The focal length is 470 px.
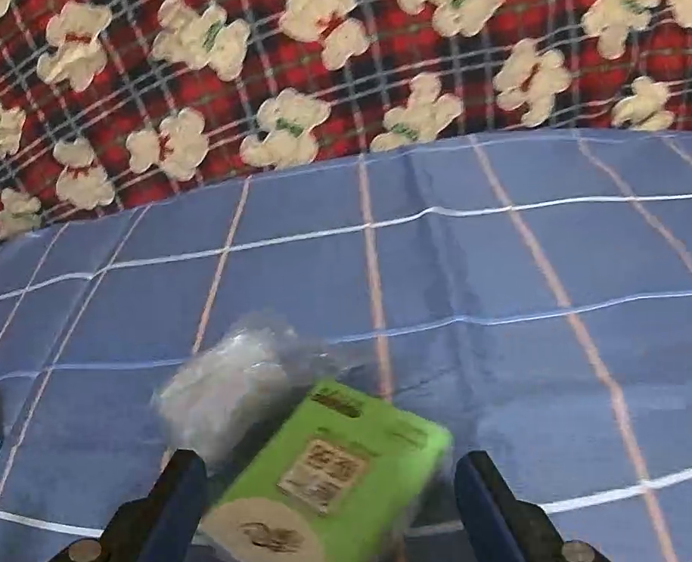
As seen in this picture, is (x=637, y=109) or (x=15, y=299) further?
(x=637, y=109)

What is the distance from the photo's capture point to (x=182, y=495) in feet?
0.301

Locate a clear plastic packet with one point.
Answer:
(232, 384)

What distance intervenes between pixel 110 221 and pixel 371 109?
234 millimetres

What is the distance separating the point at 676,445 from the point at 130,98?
0.404 metres

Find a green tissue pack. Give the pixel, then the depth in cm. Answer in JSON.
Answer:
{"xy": [335, 509], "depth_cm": 11.7}

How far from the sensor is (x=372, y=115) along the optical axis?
0.352 meters

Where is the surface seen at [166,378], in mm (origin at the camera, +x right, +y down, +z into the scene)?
(-85, 45, 206)

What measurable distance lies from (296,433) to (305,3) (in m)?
0.294

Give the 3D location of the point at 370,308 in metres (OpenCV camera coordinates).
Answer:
(0.012, 0.013, 0.219)

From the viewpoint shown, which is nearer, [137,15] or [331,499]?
[331,499]

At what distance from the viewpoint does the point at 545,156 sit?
314 mm

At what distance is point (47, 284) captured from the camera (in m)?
0.302

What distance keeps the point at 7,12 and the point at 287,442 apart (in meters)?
0.372

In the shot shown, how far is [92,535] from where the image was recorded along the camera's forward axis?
0.141 m

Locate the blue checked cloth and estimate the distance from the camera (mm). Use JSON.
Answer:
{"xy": [587, 346], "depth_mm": 178}

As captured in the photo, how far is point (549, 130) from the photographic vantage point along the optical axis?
13.74 inches

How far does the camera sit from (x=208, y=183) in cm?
38.2

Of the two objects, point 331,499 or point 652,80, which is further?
point 652,80

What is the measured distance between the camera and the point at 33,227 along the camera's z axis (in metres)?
0.381
